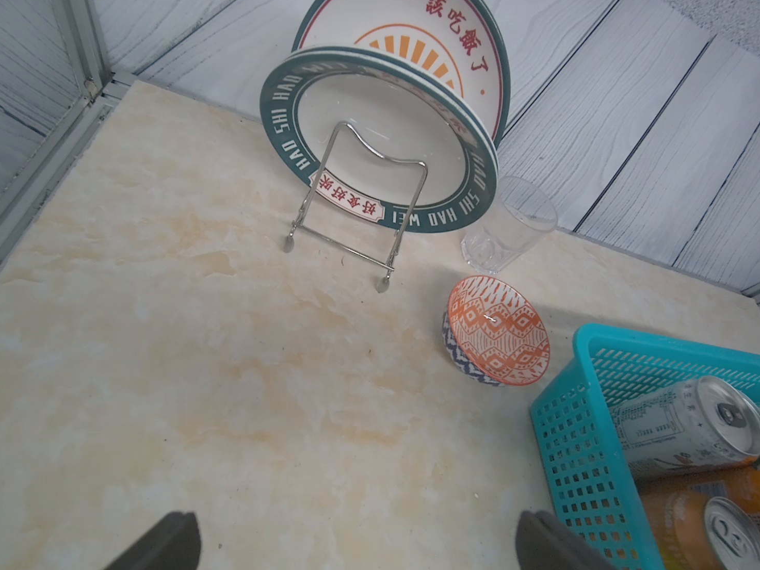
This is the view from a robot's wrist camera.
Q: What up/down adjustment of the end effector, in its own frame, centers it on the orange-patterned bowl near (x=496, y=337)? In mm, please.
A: down 101 millimetres
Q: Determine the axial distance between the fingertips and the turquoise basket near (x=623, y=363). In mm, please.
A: 231 millimetres
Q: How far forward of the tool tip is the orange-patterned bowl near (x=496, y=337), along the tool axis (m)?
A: 0.275 metres
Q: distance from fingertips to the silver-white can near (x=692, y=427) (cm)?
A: 34.5 centimetres
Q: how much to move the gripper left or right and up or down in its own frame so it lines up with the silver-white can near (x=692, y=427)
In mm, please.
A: right 286 millimetres, down 114 millimetres
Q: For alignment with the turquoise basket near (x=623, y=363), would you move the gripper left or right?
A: right
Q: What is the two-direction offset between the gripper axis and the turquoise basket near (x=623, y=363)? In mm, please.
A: right 277 millimetres, down 103 millimetres
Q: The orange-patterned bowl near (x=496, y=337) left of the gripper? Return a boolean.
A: false
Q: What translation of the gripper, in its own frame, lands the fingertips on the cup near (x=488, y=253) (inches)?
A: right 6.9 inches, down 1.3 inches, forward 13.8 inches
